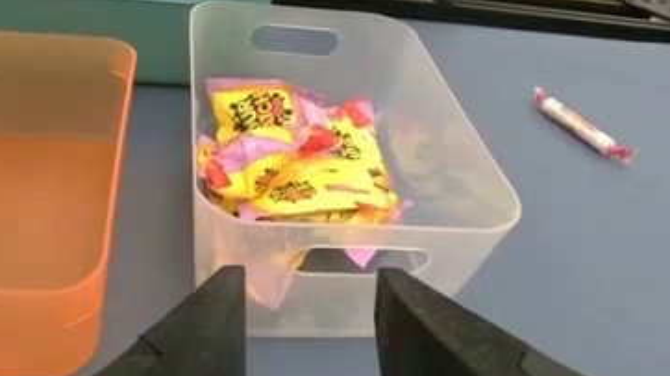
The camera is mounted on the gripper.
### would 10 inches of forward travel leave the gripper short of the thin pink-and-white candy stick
yes

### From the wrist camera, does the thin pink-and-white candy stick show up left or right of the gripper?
Right, no doubt.

